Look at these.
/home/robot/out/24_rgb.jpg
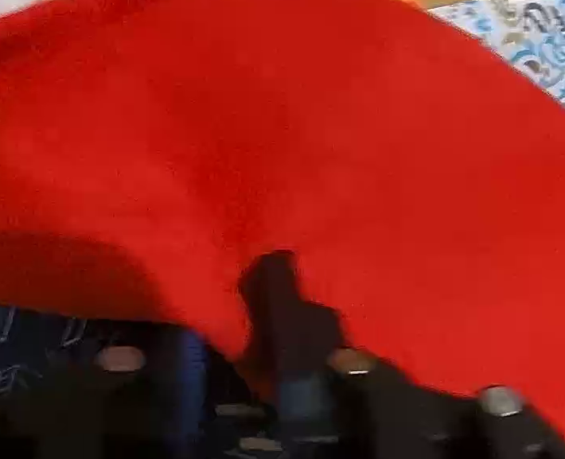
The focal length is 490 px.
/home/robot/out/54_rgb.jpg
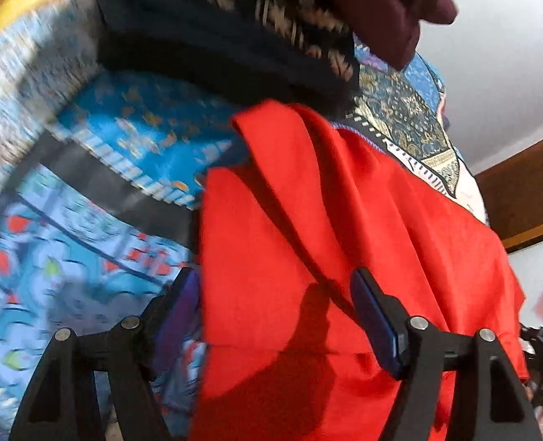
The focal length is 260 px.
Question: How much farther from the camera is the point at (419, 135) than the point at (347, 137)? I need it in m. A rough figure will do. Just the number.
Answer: 0.11

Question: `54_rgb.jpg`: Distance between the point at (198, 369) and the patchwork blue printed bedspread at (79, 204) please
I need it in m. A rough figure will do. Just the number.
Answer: 0.13

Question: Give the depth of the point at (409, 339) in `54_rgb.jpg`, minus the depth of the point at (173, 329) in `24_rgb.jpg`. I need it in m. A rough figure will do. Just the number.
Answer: -0.02

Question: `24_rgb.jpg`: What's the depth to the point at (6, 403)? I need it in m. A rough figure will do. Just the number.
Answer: 0.07

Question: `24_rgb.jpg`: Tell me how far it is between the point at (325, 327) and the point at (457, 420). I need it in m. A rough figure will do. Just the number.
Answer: 0.03

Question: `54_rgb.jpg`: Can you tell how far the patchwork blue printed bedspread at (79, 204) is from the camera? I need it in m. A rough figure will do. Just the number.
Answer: 0.14

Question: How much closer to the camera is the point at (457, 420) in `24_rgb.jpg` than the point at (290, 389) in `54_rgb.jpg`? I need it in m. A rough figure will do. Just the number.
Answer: 0.03

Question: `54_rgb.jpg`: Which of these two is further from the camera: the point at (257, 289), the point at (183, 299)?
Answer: point at (257, 289)

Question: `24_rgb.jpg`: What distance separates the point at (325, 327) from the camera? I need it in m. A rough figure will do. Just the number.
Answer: 0.09

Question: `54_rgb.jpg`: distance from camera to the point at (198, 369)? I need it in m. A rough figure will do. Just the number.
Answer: 0.12

